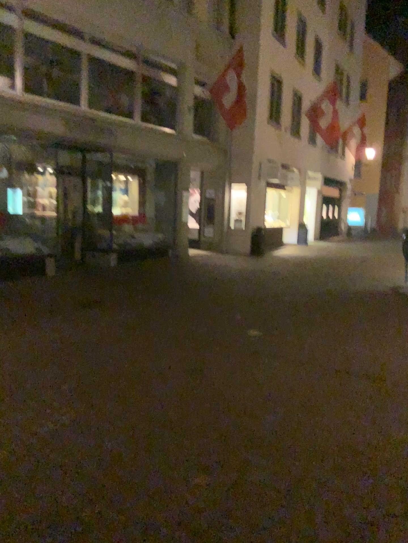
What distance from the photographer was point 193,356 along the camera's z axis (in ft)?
16.1

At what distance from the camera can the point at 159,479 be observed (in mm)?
2650

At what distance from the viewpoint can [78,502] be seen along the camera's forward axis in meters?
2.47

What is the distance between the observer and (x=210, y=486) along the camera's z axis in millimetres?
2566

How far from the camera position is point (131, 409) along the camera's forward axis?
364 cm

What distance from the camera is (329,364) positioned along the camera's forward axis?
14.6 ft

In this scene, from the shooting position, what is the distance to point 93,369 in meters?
4.66

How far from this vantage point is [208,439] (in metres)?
3.09

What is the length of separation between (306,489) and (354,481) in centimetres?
29

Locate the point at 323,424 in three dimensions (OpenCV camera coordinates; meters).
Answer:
(0.86, 1.14, 3.23)

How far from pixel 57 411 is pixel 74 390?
1.46 ft

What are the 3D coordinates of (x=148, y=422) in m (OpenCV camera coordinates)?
(-0.41, 1.18, 3.40)

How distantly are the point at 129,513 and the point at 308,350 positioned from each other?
119 inches

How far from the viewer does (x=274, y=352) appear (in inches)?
194

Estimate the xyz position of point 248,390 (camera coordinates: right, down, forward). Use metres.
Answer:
(0.40, 1.09, 3.92)
